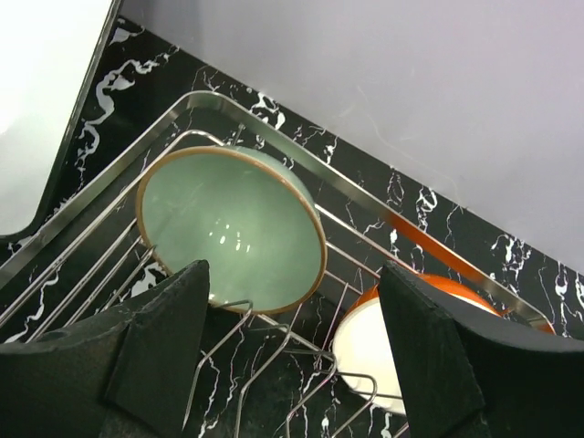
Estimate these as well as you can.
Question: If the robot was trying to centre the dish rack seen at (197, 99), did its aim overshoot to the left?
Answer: no

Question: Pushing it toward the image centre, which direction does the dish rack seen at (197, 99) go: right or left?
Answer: right

